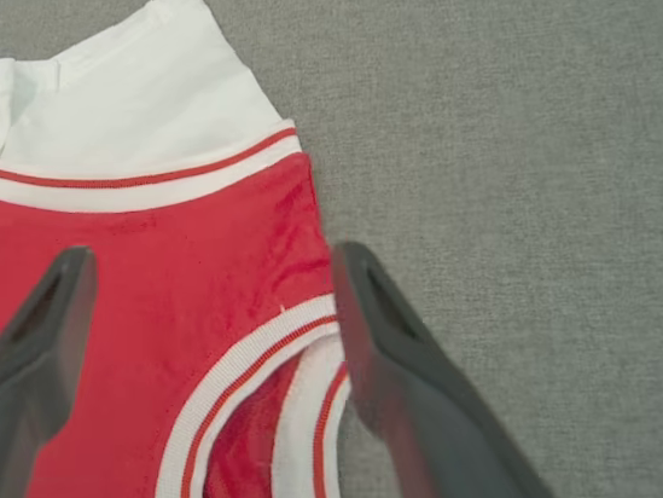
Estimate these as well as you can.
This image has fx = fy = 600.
- Find out if the surface at [453, 481] is farther than 4 centimetres from the camera
- Yes
- Find out if the surface at [424, 283] is farther than 18 centimetres from the camera
- Yes
- Find out if the surface at [556, 173] is farther than 47 centimetres from the camera
- No
- Find out if the surface at [361, 291] is farther than 5 centimetres from the camera
- Yes
- Find out if the surface at [361, 85] is farther than 60 centimetres from the camera
- No
- Find out if the surface at [246, 76] is farther than 10 centimetres from the camera
- Yes
- Where along the depth axis is the surface at [184, 121], counting from the camera in centimeters?
- 25.0 centimetres
- How far apart are the surface at [184, 121] and the surface at [361, 85] in real space, point to point in centimeters?
- 7.9 centimetres
